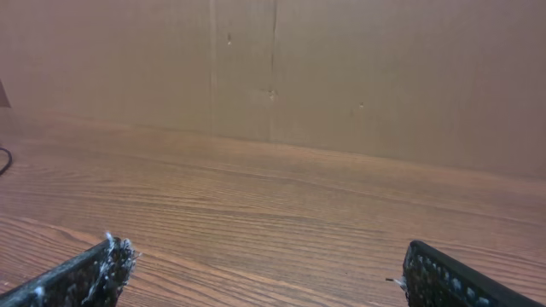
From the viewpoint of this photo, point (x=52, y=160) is 54.3 cm away.
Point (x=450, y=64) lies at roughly 50.8 cm from the camera.
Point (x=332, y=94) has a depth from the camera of 58.3 cm.
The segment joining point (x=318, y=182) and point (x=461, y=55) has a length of 34.8 cm.
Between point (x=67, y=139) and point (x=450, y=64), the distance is 82.4 cm.
